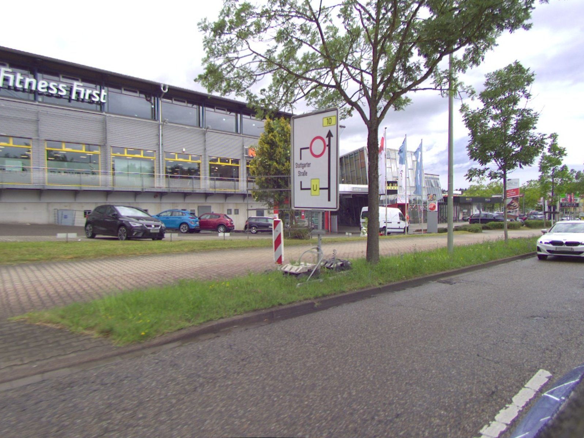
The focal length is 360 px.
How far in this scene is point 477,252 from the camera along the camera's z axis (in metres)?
12.4

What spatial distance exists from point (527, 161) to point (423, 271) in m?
10.6

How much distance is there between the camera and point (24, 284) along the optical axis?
253 inches

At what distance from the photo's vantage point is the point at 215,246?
42.2ft

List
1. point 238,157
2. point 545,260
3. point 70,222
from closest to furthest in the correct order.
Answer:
1. point 545,260
2. point 70,222
3. point 238,157

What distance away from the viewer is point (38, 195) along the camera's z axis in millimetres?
22101

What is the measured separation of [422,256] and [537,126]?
31.1ft

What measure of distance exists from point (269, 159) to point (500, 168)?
10.4 m

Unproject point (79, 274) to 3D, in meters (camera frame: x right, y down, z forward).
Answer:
(-4.56, 1.15, 7.45)

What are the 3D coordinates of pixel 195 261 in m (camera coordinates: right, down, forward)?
(-2.70, 1.13, 9.90)

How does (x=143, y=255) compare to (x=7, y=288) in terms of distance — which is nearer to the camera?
(x=7, y=288)

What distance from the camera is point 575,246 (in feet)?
44.2

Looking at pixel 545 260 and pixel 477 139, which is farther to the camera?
pixel 477 139

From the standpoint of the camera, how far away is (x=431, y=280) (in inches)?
358

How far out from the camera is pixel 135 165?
27199 mm

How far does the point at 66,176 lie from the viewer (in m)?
21.9

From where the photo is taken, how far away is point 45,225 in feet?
69.7

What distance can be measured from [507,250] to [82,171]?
81.9ft

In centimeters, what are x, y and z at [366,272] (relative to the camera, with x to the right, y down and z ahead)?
(165, 114, 828)

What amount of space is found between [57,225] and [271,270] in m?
20.2

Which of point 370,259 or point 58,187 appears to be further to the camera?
point 58,187

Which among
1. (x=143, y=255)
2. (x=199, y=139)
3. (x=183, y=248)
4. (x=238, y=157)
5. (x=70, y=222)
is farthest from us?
(x=238, y=157)

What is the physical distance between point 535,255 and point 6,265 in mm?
18424
